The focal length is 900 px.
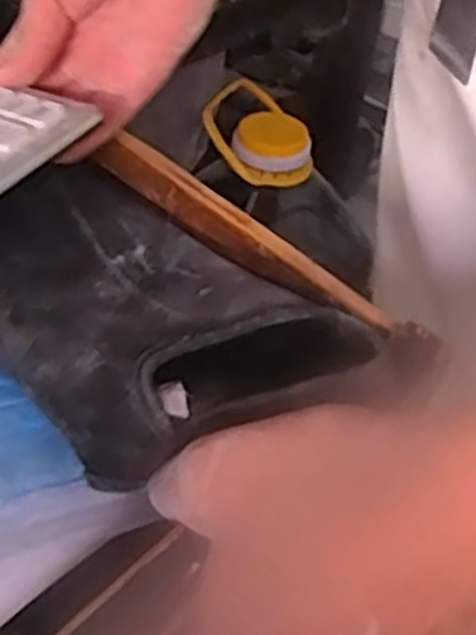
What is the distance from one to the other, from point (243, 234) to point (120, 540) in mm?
155

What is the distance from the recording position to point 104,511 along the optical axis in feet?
1.16

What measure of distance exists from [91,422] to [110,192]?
0.594 feet

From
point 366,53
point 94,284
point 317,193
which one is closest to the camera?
point 94,284

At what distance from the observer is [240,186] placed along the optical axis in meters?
1.08

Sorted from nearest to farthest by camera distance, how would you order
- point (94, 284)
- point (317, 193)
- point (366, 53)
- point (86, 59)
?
point (94, 284), point (86, 59), point (317, 193), point (366, 53)

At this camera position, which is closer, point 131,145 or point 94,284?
point 94,284

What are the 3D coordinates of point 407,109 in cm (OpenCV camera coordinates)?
(10.1, -12.6, 54.5)

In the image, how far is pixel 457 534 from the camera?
10.24 inches

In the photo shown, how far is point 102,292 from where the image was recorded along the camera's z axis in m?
0.39

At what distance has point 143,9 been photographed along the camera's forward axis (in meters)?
0.40

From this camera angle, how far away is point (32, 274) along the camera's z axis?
392 mm

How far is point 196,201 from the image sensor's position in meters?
0.45

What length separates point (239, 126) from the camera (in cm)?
104.7

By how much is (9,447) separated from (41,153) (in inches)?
4.90

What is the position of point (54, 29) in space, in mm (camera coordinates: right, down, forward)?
(-89, -140, 417)

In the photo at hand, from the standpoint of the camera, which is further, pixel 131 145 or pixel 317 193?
pixel 317 193

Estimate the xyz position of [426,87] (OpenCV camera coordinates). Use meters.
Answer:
(0.106, -0.132, 0.515)

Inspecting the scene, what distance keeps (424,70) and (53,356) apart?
0.978ft

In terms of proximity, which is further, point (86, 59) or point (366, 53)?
point (366, 53)

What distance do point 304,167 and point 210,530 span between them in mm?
805

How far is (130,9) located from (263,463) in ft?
0.78

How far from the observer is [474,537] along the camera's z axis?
0.850ft
